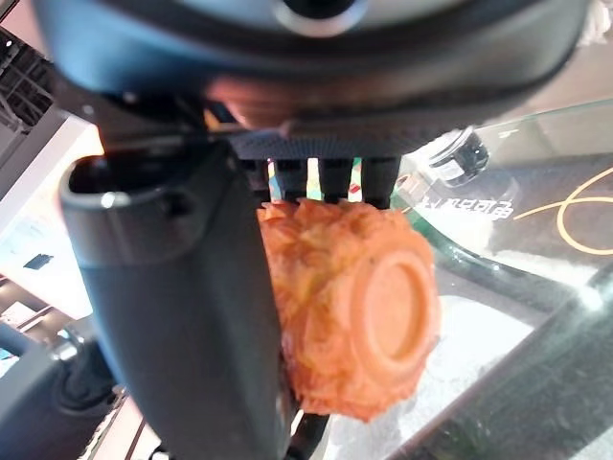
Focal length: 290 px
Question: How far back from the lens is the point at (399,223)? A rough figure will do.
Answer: 10 centimetres.

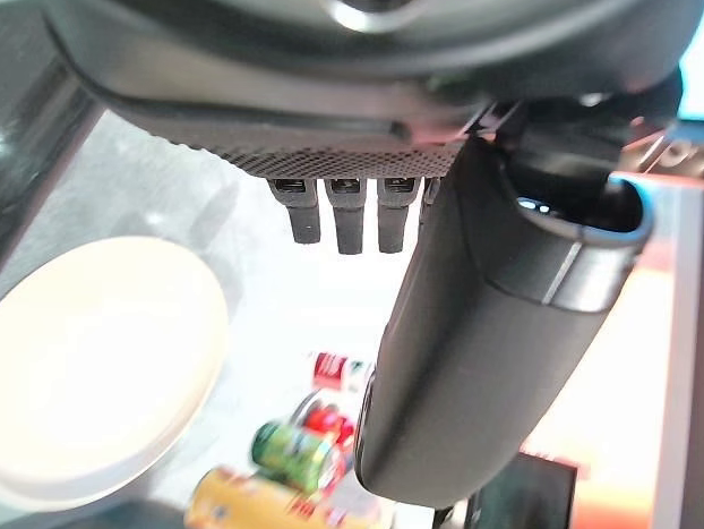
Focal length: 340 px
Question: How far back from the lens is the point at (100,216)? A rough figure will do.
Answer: 26 centimetres.

